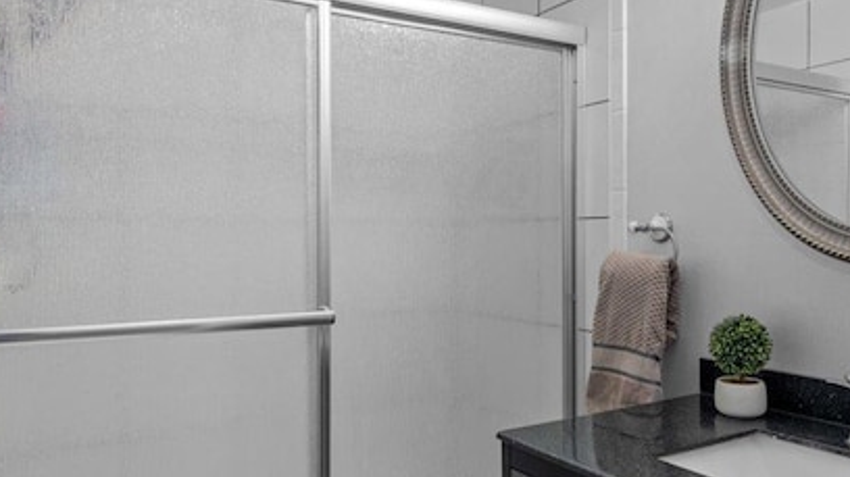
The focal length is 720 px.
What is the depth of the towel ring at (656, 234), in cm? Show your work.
Opposite edges: (627, 224), (678, 257)
Physical span ≈ 13.6 cm
Span in the image = √((678 − 627)² + (257 − 224)²) = 61 px
Depth = focal length × physical span ÷ span in the image = 720 × 13.6 ÷ 61 = 160.5 cm
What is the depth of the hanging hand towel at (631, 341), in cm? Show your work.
Opposite edges: (641, 253), (627, 407)
Physical span ≈ 32.7 cm
Span in the image = √((641 − 627)² + (407 − 253)²) = 155 px
Depth = focal length × physical span ÷ span in the image = 720 × 32.7 ÷ 155 = 151.9 cm
